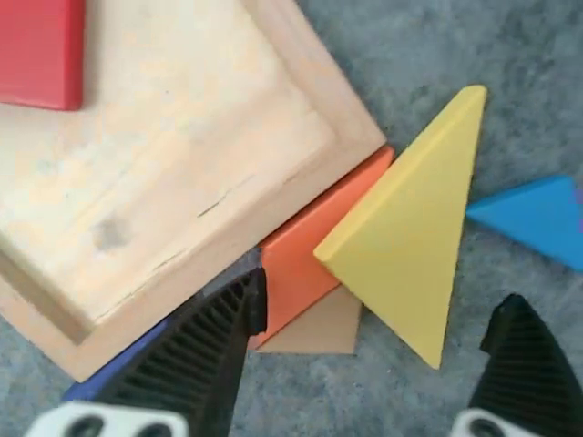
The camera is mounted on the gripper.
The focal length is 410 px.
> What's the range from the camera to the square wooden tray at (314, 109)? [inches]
4.8 inches.
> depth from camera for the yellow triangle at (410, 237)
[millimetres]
About 125 millimetres from the camera.
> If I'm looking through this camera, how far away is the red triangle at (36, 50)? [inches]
I'd say 4.3 inches.
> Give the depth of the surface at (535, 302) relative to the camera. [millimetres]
I'd say 150 millimetres.
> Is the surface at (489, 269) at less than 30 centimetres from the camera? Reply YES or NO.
YES.
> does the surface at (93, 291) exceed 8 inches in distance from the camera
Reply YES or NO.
NO.
